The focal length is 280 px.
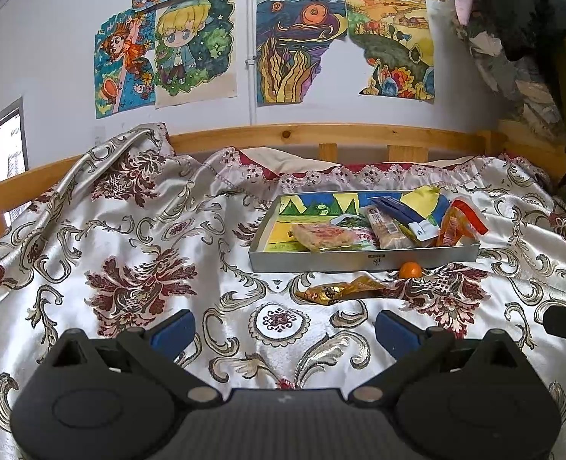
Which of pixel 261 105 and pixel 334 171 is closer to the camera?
pixel 334 171

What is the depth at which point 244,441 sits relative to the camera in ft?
0.132

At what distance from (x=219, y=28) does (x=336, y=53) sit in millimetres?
349

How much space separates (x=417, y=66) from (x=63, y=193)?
91.6cm

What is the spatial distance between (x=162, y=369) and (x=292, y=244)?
422 mm

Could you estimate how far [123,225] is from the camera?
434 mm

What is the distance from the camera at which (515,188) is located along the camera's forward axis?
0.458 meters

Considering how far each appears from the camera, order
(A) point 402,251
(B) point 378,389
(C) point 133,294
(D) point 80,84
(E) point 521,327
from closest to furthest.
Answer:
1. (B) point 378,389
2. (E) point 521,327
3. (C) point 133,294
4. (A) point 402,251
5. (D) point 80,84

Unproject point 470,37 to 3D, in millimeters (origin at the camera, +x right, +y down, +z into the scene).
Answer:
(499, -530, 498)

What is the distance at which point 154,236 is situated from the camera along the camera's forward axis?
19.27 inches

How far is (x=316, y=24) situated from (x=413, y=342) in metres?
0.836

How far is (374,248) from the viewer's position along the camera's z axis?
412 millimetres

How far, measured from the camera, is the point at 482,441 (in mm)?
31

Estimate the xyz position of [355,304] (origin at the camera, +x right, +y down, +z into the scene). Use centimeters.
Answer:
(8.0, 8.1, 29.3)

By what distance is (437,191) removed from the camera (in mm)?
540

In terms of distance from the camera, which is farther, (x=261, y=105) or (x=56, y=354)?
(x=261, y=105)

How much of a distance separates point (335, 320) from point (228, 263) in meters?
0.225

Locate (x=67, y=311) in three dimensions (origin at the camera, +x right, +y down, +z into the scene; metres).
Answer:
(-0.232, 0.084, 0.228)

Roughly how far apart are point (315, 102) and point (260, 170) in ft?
0.959

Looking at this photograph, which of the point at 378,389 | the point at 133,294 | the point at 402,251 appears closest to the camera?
the point at 378,389

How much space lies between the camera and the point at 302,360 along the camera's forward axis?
229 millimetres

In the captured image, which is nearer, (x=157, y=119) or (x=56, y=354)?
(x=56, y=354)

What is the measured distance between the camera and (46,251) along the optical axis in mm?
259
